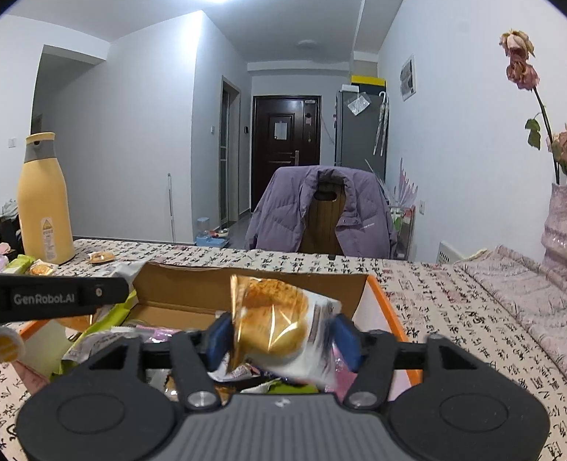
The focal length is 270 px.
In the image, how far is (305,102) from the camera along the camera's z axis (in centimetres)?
430.3

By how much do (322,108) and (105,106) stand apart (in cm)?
331.9

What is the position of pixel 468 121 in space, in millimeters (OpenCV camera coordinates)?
(855, -532, 987)

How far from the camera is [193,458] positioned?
0.111 ft

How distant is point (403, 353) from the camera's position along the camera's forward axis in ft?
0.26

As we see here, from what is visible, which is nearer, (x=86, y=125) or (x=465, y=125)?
(x=465, y=125)

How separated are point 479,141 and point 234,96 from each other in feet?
11.89

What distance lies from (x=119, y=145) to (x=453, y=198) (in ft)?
10.30

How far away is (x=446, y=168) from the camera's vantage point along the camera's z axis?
4.197ft

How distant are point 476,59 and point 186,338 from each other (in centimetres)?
140.5

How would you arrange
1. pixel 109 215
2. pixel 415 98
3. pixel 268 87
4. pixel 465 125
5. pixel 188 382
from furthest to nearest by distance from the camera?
pixel 268 87 > pixel 109 215 > pixel 415 98 > pixel 465 125 > pixel 188 382

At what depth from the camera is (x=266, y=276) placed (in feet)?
1.04

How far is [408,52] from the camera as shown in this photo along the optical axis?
1718mm

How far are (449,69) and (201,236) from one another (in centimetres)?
268.9

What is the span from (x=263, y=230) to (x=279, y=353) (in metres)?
1.02

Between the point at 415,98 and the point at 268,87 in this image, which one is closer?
the point at 415,98

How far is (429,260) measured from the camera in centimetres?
146.3

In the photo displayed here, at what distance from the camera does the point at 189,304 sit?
339mm

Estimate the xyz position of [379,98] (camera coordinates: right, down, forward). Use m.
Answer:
(1.030, -1.458, 2.601)

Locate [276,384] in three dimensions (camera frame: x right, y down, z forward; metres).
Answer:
(-0.005, 0.106, 0.167)

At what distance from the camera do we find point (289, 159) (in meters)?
4.58

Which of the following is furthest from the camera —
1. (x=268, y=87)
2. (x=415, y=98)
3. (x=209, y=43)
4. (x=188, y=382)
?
(x=268, y=87)

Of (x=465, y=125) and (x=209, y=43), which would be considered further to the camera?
(x=209, y=43)
